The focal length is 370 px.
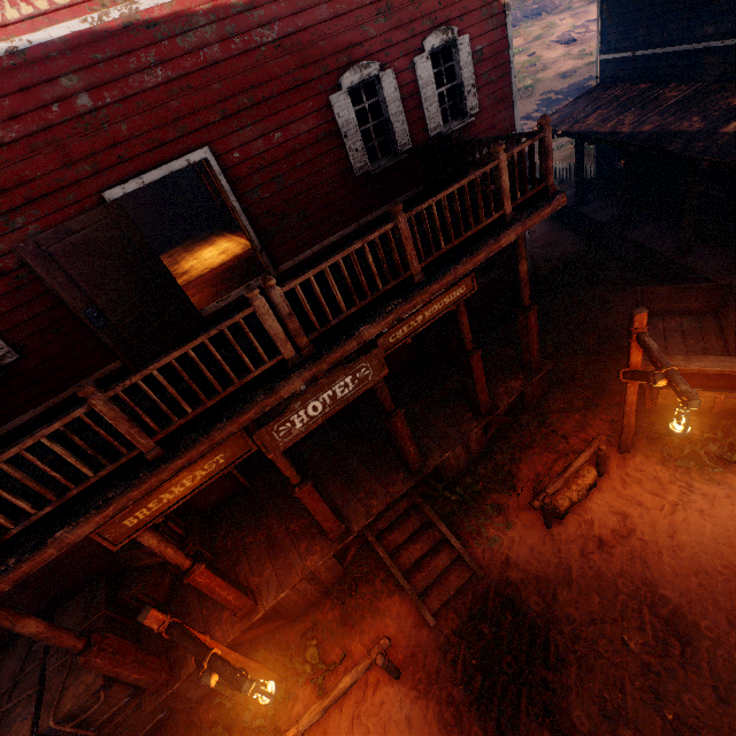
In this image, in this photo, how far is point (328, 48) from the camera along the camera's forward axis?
6.33 metres

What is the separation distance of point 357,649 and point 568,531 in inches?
168

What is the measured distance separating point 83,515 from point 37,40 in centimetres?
584

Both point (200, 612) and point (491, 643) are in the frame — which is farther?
point (200, 612)

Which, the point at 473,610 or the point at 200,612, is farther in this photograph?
the point at 200,612

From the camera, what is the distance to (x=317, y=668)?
637 centimetres

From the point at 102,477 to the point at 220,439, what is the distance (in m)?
1.37

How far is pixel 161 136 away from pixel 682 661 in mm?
10589

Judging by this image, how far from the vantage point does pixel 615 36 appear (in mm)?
11930

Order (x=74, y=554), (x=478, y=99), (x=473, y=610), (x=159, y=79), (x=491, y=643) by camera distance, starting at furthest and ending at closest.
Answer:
1. (x=478, y=99)
2. (x=74, y=554)
3. (x=473, y=610)
4. (x=491, y=643)
5. (x=159, y=79)

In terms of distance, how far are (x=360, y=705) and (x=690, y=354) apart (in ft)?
28.9

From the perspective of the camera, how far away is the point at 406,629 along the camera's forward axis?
20.9 ft

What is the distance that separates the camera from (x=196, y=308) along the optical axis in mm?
6684

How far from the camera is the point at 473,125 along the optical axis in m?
8.41

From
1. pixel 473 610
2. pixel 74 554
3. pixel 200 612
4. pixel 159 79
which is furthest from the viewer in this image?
pixel 74 554

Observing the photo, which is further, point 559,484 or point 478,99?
point 478,99

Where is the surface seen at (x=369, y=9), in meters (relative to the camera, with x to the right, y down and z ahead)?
(0.03, -6.29, 6.46)

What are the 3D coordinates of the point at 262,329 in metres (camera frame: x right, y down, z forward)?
(-1.66, -0.61, 5.82)

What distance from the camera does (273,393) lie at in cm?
456

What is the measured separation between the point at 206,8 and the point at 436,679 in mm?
10640

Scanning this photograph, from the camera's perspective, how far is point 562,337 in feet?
34.1

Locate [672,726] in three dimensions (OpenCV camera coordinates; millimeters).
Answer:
(3816, 4495, 4617)

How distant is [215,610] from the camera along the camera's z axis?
674cm
